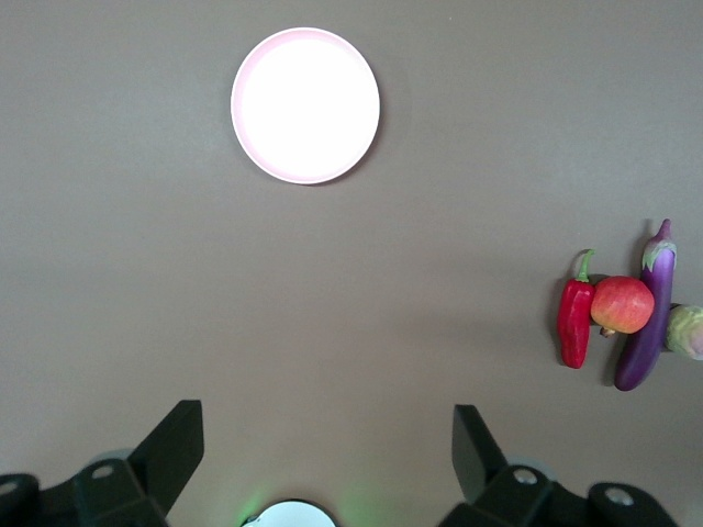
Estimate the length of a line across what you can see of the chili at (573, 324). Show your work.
True size: about 15.2 cm
Edge pixels: (569, 366), (581, 263)
Size in the image = sqrt((581 - 569)^2 + (366 - 263)^2) = 104 px
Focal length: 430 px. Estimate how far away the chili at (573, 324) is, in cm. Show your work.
Distance from the camera = focal length * true size / size in the image = 430 * 15.2 / 104 = 62.8 cm
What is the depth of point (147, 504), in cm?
8.6
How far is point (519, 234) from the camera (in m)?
0.607
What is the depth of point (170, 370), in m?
0.663
